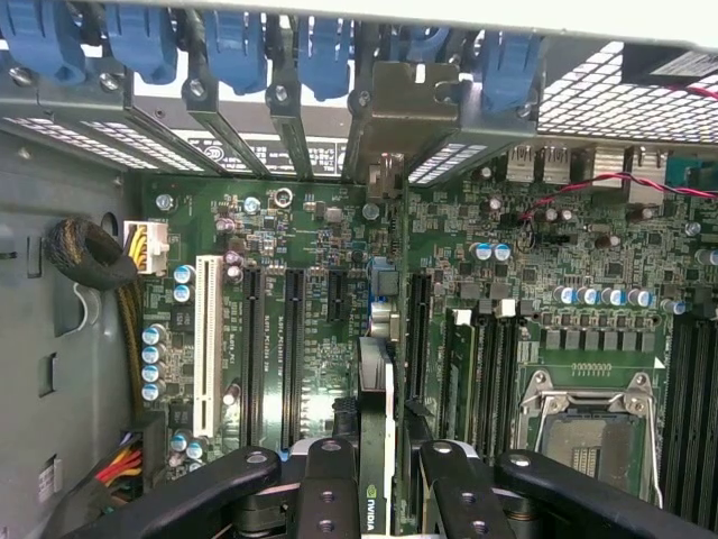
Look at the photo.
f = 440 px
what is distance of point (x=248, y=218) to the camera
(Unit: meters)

0.216 meters.

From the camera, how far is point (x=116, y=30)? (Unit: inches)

3.6 inches.

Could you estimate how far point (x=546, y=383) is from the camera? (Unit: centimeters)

23.1 centimeters.

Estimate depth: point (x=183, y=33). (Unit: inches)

4.0 inches.

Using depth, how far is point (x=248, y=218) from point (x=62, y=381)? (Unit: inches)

4.1 inches.

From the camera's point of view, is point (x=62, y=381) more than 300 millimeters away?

No.

